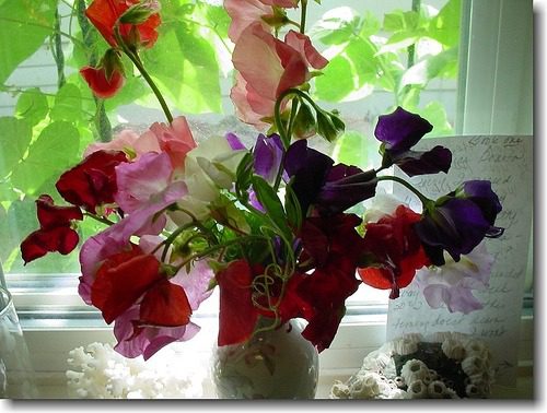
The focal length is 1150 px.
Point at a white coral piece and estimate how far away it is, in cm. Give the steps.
Location: (130, 375)
Endpoints: (67, 370), (202, 379)
Apparent span = sqrt((202 - 67)**2 + (379 - 370)**2) = 135 px
Physical span ~ 10.6 cm
Distance from the camera = focal length * physical span / apparent span = 1150 * 10.6 / 135 = 90.3 cm
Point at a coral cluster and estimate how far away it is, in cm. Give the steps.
Location: (422, 369)
Endpoints: (333, 385), (490, 361)
Apparent span = sqrt((490 - 333)**2 + (385 - 361)**2) = 159 px
Physical span ~ 12.3 cm
Distance from the camera = focal length * physical span / apparent span = 1150 * 12.3 / 159 = 89.0 cm
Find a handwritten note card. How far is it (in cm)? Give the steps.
Location: (505, 248)
Endpoints: (492, 137), (497, 381)
Apparent span = sqrt((497 - 492)**2 + (381 - 137)**2) = 244 px
Physical span ~ 19.3 cm
Distance from the camera = focal length * physical span / apparent span = 1150 * 19.3 / 244 = 91.0 cm
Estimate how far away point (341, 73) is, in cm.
95.0
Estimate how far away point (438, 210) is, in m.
0.768
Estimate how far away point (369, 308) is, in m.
0.983
